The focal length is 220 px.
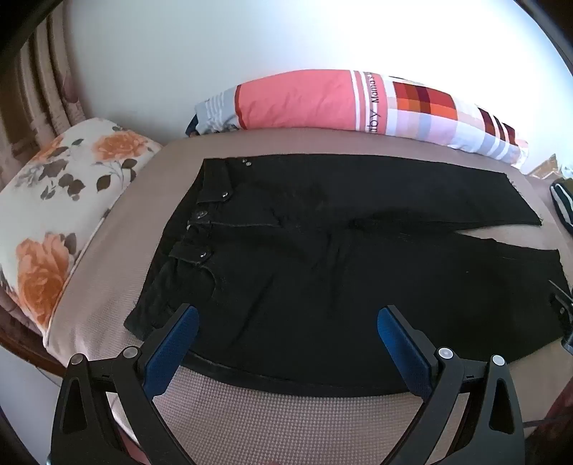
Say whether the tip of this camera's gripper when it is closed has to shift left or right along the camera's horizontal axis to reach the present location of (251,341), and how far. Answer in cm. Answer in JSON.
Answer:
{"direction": "left", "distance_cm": 3.5}

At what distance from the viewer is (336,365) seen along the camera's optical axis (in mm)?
181

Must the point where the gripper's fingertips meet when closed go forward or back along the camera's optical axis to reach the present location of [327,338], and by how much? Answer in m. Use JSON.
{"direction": "forward", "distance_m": 0.069}

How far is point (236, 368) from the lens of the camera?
18.2 centimetres

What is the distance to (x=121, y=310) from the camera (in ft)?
0.75

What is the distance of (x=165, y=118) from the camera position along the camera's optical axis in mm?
586

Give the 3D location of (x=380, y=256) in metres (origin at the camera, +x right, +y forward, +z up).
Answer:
(0.114, 0.253, -0.017)

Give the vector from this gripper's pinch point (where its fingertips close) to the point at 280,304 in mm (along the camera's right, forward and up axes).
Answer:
(-7, 94, -31)

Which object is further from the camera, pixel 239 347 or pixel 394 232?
pixel 394 232

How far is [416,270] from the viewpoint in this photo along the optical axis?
9.26 inches

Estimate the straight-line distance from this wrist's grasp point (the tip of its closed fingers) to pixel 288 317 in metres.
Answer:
0.10

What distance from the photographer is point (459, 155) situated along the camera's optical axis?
417mm

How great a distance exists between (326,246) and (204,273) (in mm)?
151

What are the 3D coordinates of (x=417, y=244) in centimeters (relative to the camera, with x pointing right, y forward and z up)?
(17.4, 25.7, -0.2)

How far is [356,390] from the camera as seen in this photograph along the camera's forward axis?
16.3 centimetres

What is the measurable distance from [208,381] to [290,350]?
0.09 m

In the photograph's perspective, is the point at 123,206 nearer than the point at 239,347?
No

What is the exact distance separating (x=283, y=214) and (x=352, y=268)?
0.11 m

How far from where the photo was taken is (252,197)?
315 millimetres

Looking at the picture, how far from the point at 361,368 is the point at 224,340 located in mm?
138

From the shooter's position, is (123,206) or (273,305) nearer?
(273,305)

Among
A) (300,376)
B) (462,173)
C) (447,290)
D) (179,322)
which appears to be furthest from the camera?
(462,173)

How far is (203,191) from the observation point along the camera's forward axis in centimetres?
33.8

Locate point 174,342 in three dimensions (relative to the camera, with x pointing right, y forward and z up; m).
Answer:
(-0.050, 0.081, -0.044)

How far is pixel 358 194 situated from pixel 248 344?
0.856 feet

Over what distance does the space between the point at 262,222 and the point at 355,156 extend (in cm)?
24.6

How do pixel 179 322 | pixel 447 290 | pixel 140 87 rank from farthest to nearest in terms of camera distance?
pixel 140 87
pixel 447 290
pixel 179 322
